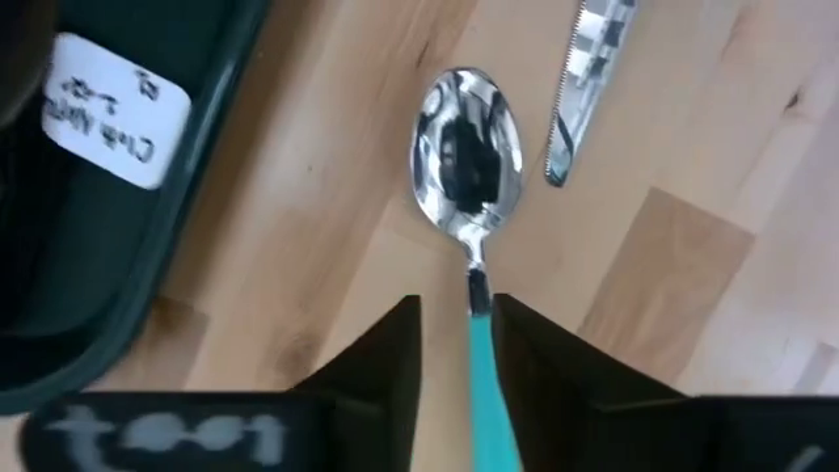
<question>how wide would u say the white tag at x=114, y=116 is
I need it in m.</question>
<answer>Roughly 0.05 m</answer>
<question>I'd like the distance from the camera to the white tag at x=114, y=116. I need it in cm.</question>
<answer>Roughly 14 cm</answer>
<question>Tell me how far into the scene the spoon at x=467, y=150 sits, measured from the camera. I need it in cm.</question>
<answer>Roughly 15 cm</answer>
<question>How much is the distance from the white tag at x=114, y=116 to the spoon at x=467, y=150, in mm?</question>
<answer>Roughly 122 mm</answer>
